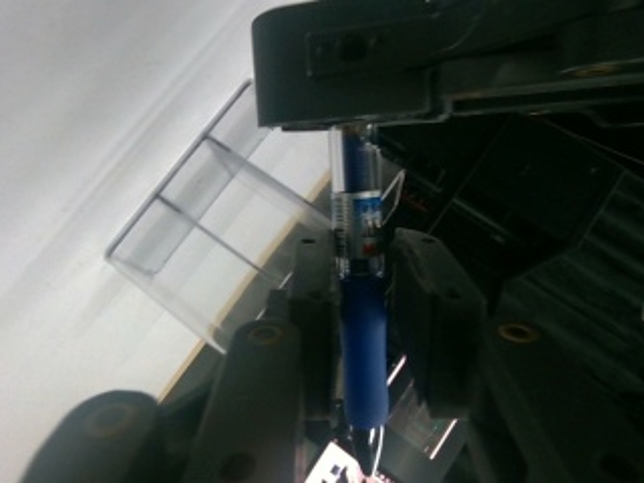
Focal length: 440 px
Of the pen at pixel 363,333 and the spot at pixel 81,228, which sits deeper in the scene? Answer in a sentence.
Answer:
The spot at pixel 81,228 is the more distant one.
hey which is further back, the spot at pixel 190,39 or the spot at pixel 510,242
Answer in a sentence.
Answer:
The spot at pixel 510,242 is the more distant one.
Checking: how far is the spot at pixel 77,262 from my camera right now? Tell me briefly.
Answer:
Roughly 0.210 m.
